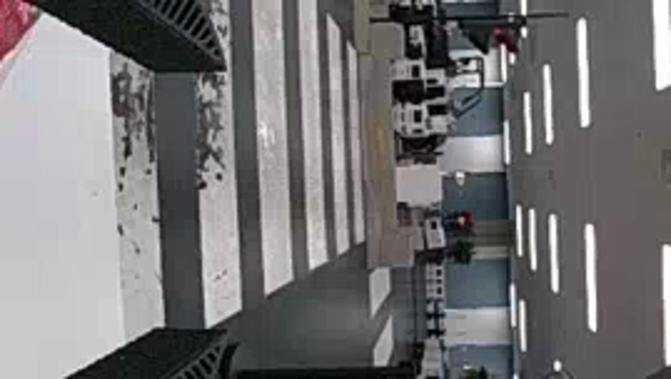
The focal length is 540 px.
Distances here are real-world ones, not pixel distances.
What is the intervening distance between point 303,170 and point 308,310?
1.028 m

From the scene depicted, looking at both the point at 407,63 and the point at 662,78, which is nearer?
the point at 662,78

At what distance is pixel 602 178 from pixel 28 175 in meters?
5.755

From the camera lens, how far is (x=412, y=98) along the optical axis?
9.199 m

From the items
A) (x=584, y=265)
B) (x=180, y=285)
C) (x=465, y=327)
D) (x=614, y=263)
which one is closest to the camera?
(x=180, y=285)

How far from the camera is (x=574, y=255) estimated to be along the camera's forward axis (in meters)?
6.843

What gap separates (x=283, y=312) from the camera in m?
3.499

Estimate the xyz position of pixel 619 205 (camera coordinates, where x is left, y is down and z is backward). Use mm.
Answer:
(-2706, 154, -4824)

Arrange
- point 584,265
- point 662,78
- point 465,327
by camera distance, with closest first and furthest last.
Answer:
point 662,78, point 584,265, point 465,327

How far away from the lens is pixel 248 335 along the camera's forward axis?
9.663 feet

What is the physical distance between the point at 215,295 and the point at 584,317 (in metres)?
5.250

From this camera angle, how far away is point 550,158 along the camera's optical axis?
827.3cm

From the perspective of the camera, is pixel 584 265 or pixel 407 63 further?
pixel 407 63

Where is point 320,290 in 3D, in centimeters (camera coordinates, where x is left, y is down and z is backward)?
(10.3, 80.9, -438.1)

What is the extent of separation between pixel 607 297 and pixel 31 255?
5881 mm

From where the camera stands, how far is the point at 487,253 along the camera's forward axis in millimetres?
12736

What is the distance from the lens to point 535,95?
9261mm

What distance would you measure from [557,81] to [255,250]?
603.6 cm

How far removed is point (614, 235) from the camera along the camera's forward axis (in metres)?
5.036

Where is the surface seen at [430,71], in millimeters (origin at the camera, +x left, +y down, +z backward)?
(-1748, -2161, -9769)

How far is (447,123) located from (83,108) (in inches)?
377.50

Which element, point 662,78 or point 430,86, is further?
point 430,86

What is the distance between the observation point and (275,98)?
3.523 metres
